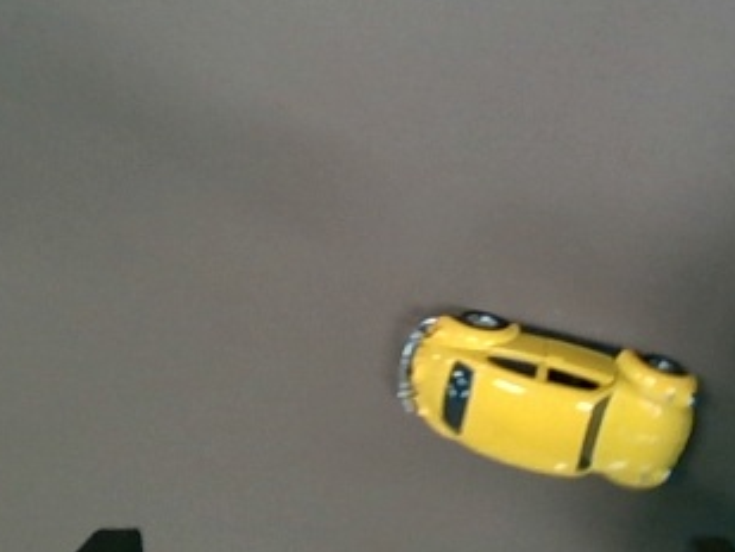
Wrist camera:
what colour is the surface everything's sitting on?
The surface is grey.

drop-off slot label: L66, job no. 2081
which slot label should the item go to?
It should go to slot L66.

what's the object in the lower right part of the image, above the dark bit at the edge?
It's a yellow toy car shaped like a Beetle.

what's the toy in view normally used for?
playing with or collecting

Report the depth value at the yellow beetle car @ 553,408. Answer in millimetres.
~320 mm.

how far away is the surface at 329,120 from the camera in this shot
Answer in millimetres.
~342 mm.

